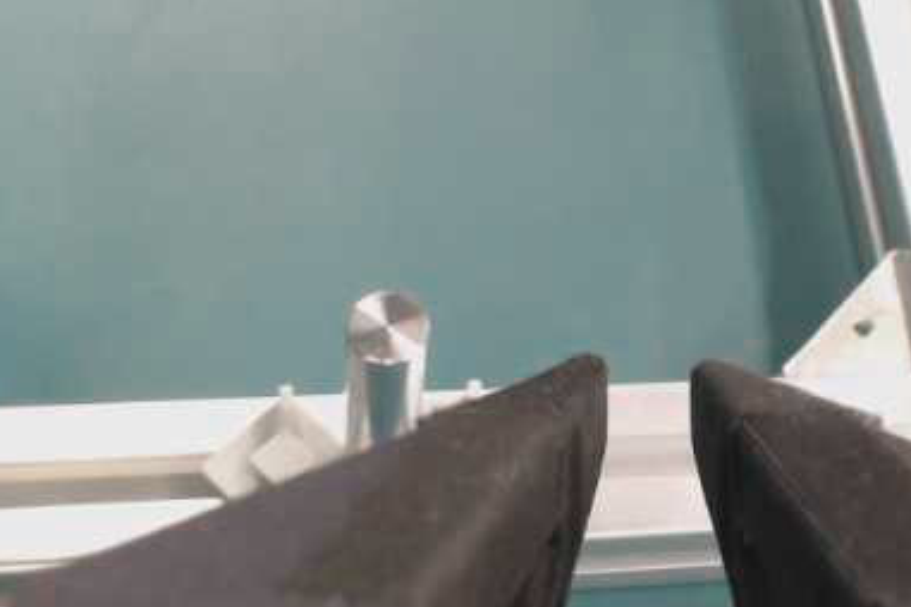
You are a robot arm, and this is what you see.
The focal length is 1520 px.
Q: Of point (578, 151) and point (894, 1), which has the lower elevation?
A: Point (578, 151).
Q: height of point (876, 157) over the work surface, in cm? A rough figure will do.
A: 2 centimetres.
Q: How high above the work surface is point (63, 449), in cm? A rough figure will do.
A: 3 centimetres.
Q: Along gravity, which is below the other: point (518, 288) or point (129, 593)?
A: Point (518, 288).
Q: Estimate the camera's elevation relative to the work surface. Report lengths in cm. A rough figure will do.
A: 28 centimetres.
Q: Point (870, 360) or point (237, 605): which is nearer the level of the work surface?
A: Point (870, 360).
